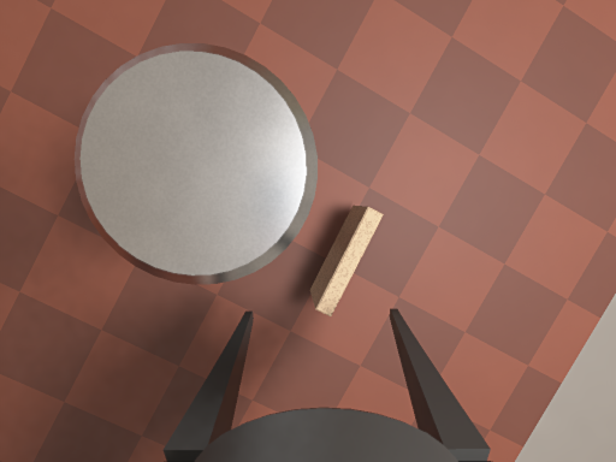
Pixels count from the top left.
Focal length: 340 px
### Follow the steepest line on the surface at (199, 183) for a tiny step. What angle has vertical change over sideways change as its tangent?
Approx. 0 degrees.

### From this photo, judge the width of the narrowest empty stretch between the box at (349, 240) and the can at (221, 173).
Approx. 3.2 centimetres.

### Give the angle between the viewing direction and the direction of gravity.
Approx. 7 degrees.

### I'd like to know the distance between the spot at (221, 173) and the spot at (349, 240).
Approx. 9.5 centimetres.

